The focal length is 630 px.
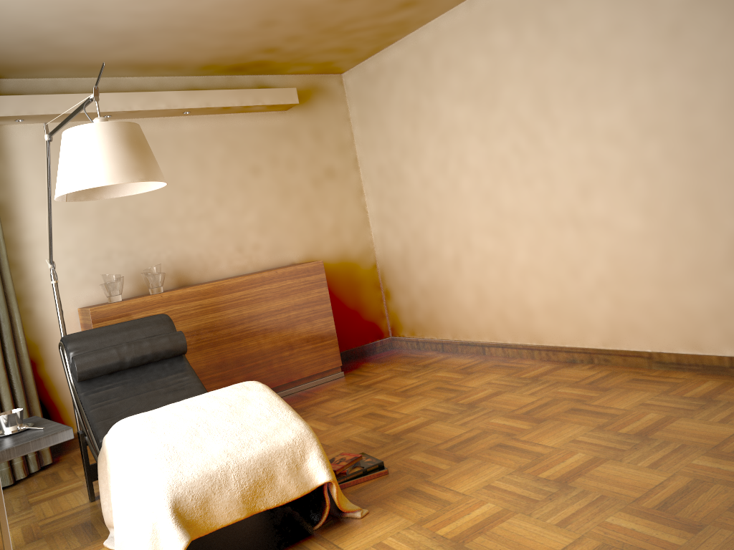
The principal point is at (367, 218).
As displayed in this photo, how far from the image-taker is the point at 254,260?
498 centimetres

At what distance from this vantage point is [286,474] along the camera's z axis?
220 cm

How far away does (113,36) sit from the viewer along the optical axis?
379 centimetres

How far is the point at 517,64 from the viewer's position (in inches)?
158

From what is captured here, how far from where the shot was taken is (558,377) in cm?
371

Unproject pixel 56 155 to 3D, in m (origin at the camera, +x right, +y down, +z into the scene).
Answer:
(-2.10, -0.43, 4.29)

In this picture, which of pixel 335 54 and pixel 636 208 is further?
pixel 335 54

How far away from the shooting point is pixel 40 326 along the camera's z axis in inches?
162

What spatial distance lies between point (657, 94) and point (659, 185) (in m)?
0.48

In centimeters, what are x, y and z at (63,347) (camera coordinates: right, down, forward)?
(-158, 68, 330)

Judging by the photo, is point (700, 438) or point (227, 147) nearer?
point (700, 438)

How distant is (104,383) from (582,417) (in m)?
2.36

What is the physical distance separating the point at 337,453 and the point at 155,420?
1.07 meters

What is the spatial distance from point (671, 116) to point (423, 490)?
7.30ft

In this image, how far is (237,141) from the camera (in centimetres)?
502

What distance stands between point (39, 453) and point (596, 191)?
12.0 ft

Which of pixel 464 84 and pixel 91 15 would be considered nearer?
pixel 91 15

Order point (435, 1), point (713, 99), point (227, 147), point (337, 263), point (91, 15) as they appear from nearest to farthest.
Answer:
point (713, 99), point (91, 15), point (435, 1), point (227, 147), point (337, 263)

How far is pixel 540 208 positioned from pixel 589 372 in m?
1.04

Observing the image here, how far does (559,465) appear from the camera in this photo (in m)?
2.50

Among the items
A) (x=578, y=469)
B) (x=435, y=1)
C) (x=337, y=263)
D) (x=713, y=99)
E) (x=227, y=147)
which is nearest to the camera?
(x=578, y=469)

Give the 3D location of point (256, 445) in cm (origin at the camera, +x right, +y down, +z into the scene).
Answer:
(-39, 81, 224)

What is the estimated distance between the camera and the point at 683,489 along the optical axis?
2.13 metres
